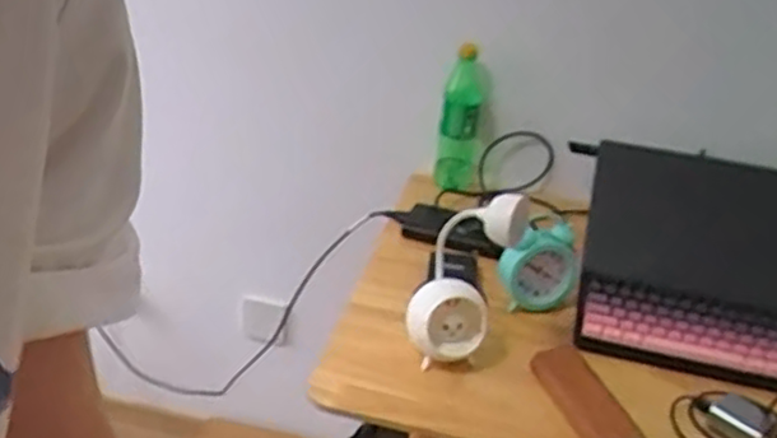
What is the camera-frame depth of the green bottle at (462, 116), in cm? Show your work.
Edges: (469, 42), (453, 188)
Physical span across the view ≈ 23.2 cm
Apparent span = √((469 − 453)² + (188 − 42)²) = 147 px
Focal length ≈ 830 px
Depth = focal length × physical span ÷ apparent span = 830 × 23.2 ÷ 147 = 131.0 cm
